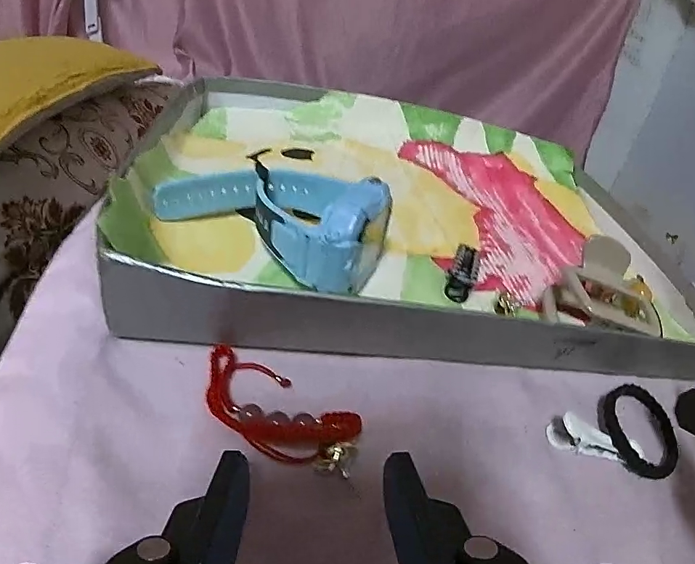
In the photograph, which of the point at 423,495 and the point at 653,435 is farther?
the point at 653,435

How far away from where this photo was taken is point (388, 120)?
346 millimetres

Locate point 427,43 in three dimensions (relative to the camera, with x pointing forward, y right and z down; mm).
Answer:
(1113, 229, -675)

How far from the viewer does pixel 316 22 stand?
109.0 centimetres

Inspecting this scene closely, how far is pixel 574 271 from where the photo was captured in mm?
199

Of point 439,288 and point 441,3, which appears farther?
point 441,3

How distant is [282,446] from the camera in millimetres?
128

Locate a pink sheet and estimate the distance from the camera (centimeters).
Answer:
(91,427), 11.4 centimeters

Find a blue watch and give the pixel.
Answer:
(316, 224)

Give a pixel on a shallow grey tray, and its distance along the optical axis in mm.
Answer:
(324, 340), 155 mm

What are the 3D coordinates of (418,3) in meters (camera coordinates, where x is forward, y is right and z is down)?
(1.035, 0.202, -0.765)

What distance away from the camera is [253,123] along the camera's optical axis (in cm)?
31.5

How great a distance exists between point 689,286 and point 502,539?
25.6 cm

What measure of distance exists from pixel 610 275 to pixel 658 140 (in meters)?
1.447

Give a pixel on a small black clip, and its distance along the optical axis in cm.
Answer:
[462, 271], 22.1 cm

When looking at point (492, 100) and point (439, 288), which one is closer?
point (439, 288)

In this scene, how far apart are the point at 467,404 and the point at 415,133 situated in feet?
0.837

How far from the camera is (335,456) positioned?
0.417 ft

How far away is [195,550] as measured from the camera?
0.067 m

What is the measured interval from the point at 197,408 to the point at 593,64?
1.484 meters

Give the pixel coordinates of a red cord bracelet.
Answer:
[280, 420]

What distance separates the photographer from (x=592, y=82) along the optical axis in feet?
3.817
